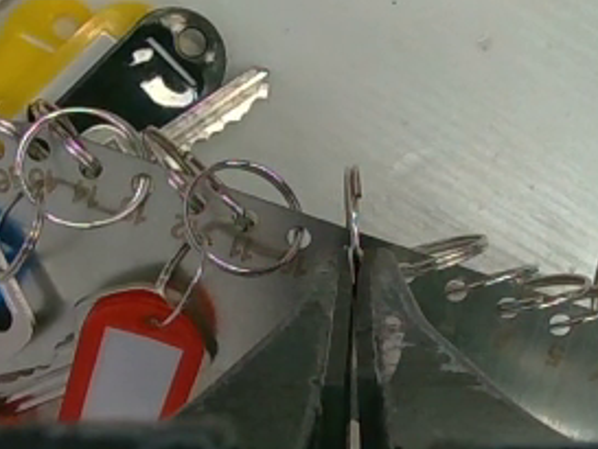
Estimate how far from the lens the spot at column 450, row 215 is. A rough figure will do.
The depth is 19 cm.
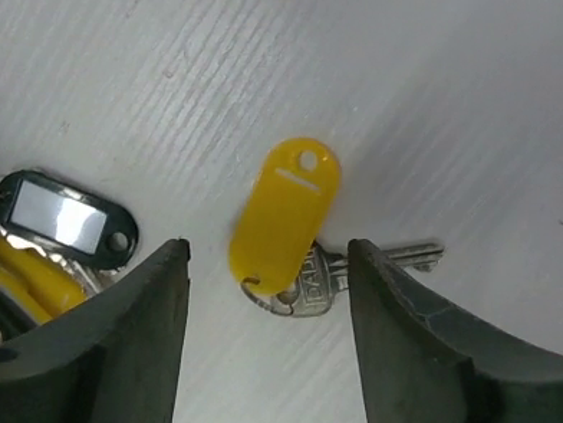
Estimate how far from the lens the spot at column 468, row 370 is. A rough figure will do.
The depth is 7 cm.
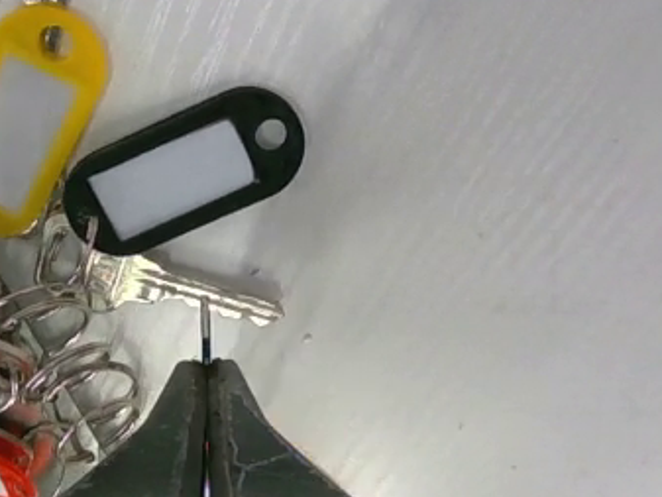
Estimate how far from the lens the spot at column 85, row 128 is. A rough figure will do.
The depth is 14 cm.
